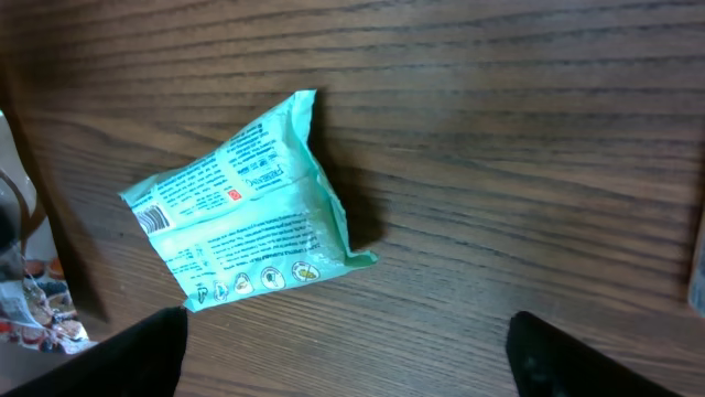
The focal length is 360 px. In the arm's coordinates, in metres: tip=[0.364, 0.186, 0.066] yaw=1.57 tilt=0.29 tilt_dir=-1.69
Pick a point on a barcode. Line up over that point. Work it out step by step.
Barcode: at (152, 220)
Spot straight below the gripper: (397, 216)
Gap right in the image ≈ -0.121 m
Gap up in the image ≈ -0.012 m
Image right, in the arm's axes = (cos(yaw), sin(yaw)) = (cos(1.57), sin(1.57)) = (0.001, 1.000)
Image up, in the arm's axes = (-sin(yaw), cos(yaw)) = (-1.000, 0.001)
Move = gap right · image right + gap up · image up = -0.121 · (0.001, 1.000) + (-0.012) · (-1.000, 0.001) = (0.012, -0.121) m
Target = tip + move = (0.364, 0.186) + (0.012, -0.121) = (0.376, 0.065) m
Length of the move = √(0.012² + (-0.121)²) = 0.122 m
Lined up to begin with (within 0.02 m)? 0.122 ≥ 0.02, so no
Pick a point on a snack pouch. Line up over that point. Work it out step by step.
Snack pouch: at (240, 214)
Spot straight below the gripper: (397, 216)
Gap right in the image ≈ -0.066 m
Gap up in the image ≈ 0.000 m
Image right, in the arm's axes = (cos(yaw), sin(yaw)) = (cos(1.57), sin(1.57)) = (0.001, 1.000)
Image up, in the arm's axes = (-sin(yaw), cos(yaw)) = (-1.000, 0.001)
Move = gap right · image right + gap up · image up = -0.066 · (0.001, 1.000) + 0.000 · (-1.000, 0.001) = (0.000, -0.066) m
Target = tip + move = (0.364, 0.186) + (0.000, -0.066) = (0.364, 0.120) m
Length of the move = √(0.000² + (-0.066)²) = 0.066 m
Lined up to begin with (within 0.02 m)? 0.066 ≥ 0.02, so no
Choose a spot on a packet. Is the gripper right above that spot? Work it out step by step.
Packet: at (40, 324)
Spot straight below the gripper: (397, 216)
Gap right in the image ≈ -0.233 m
Gap up in the image ≈ -0.104 m
Image right, in the arm's axes = (cos(yaw), sin(yaw)) = (cos(1.57), sin(1.57)) = (0.001, 1.000)
Image up, in the arm's axes = (-sin(yaw), cos(yaw)) = (-1.000, 0.001)
Move = gap right · image right + gap up · image up = -0.233 · (0.001, 1.000) + (-0.104) · (-1.000, 0.001) = (0.104, -0.233) m
Target = tip + move = (0.364, 0.186) + (0.104, -0.233) = (0.468, -0.047) m
Length of the move = √(0.104² + (-0.233)²) = 0.255 m
Lined up (within 0.02 m)? 0.255 ≥ 0.02, so no
